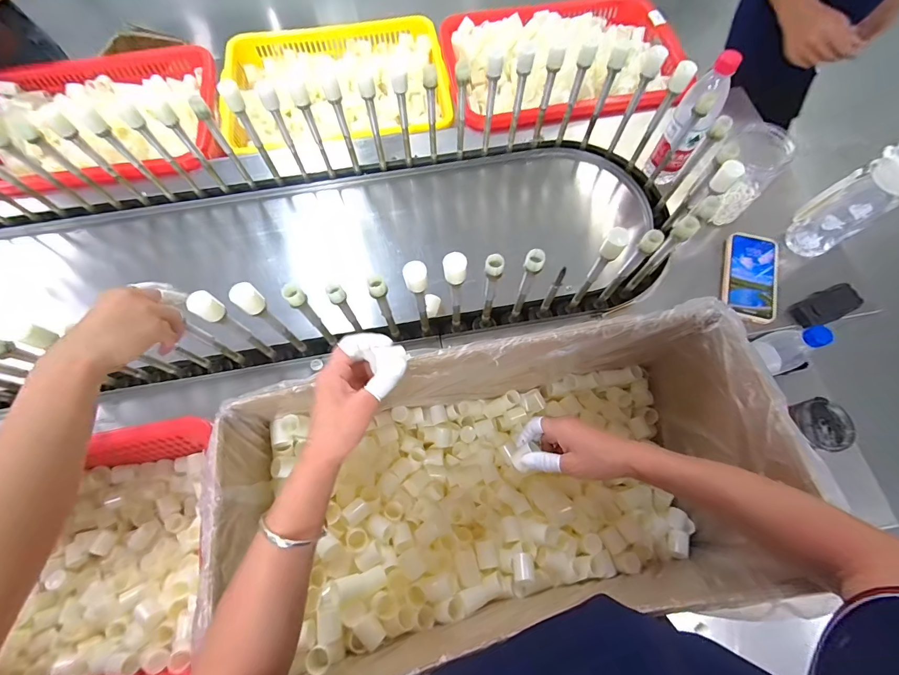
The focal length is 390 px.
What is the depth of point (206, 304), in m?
0.456
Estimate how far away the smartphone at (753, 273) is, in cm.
67.6
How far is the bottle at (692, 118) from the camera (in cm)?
65.3
